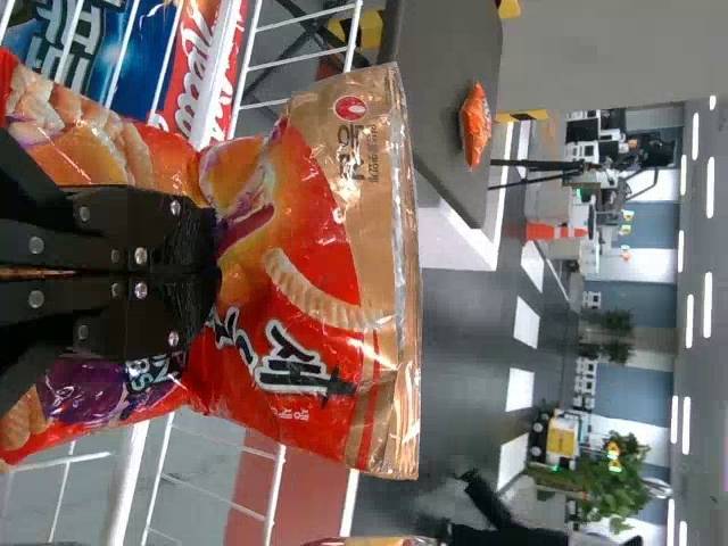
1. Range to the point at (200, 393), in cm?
Roughly 16.7 cm.
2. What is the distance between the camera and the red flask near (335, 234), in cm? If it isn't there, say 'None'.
None
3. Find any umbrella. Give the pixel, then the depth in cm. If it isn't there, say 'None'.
None
